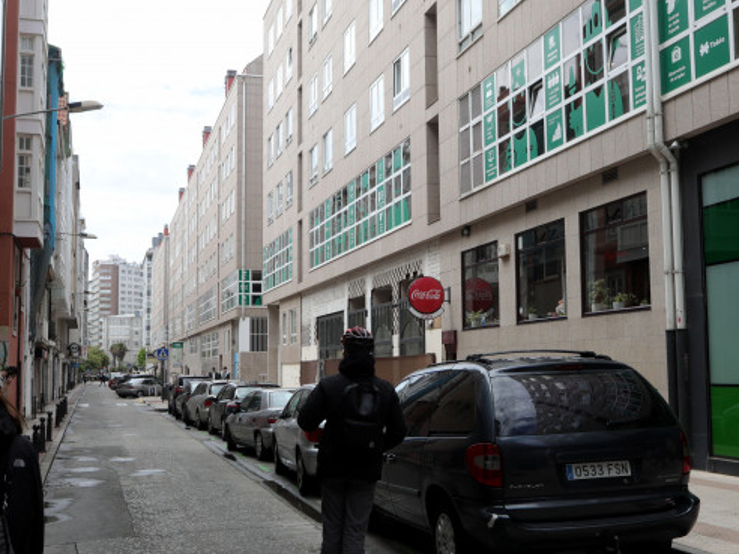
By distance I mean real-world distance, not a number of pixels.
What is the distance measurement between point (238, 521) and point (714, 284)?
7.75 meters

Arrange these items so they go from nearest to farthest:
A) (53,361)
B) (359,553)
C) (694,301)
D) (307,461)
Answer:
(359,553)
(307,461)
(694,301)
(53,361)

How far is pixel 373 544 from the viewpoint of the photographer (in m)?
8.76

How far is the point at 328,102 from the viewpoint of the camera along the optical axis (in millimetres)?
35566

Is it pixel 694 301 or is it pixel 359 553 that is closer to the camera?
pixel 359 553

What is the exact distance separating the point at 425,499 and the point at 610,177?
1011 centimetres

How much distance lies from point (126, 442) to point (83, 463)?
5286mm

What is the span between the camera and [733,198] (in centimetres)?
1310

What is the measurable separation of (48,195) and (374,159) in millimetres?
14573

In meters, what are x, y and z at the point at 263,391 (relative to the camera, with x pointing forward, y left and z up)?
(19.11, 2.20, -2.37)

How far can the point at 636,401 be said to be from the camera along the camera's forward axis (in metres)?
6.88

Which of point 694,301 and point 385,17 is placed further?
point 385,17

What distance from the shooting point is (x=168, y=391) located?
44.4 m

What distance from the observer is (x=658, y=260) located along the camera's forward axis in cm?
1452

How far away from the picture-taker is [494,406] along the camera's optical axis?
671cm

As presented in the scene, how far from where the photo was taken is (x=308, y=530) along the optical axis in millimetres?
9669

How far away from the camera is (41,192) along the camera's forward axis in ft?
95.9

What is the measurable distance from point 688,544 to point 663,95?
28.3ft

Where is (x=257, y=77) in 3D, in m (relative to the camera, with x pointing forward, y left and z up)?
(58.31, 7.10, 12.69)

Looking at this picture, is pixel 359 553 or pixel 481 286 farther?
pixel 481 286

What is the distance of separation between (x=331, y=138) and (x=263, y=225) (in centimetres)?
1642

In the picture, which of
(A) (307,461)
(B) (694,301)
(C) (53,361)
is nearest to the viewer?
(A) (307,461)

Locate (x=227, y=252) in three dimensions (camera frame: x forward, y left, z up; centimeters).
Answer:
(6170, 952, 161)
